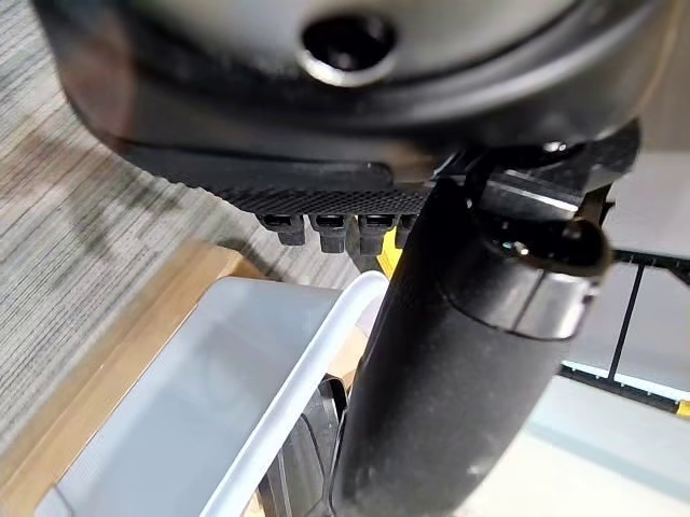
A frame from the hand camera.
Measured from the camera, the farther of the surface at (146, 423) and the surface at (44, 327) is the surface at (44, 327).
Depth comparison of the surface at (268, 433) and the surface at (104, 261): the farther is the surface at (104, 261).
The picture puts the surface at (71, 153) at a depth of 47.9 centimeters.
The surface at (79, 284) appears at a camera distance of 51.8 centimeters.
